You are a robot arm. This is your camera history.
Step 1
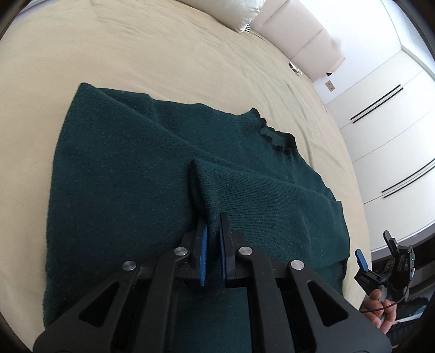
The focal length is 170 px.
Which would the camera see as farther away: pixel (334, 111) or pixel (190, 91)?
Pixel (334, 111).
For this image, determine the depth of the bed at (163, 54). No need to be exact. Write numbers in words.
One hundred ninety-two millimetres.
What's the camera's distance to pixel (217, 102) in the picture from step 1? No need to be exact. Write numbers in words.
Two hundred seven millimetres.
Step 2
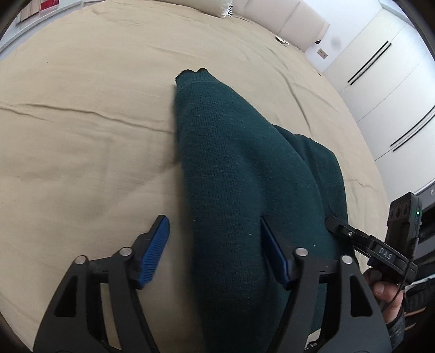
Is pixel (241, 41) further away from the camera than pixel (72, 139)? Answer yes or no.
Yes.
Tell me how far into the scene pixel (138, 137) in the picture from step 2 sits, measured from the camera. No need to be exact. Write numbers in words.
One hundred eighty-one millimetres.
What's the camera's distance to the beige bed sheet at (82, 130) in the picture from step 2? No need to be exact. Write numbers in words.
One hundred fifty-three millimetres.
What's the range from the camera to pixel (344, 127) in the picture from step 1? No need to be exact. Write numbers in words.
One thousand six hundred fifty millimetres.
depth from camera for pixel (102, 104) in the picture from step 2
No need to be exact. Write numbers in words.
One hundred seventy-nine millimetres.
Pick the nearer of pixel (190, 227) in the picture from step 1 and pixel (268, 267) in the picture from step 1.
Pixel (268, 267) in the picture from step 1.
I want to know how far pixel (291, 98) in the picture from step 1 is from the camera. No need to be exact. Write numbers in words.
Four hundred sixty-two millimetres.
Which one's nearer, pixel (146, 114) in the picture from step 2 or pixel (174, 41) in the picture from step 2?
Pixel (146, 114) in the picture from step 2.
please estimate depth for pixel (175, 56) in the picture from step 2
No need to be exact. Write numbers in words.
Two hundred ninety-three millimetres.
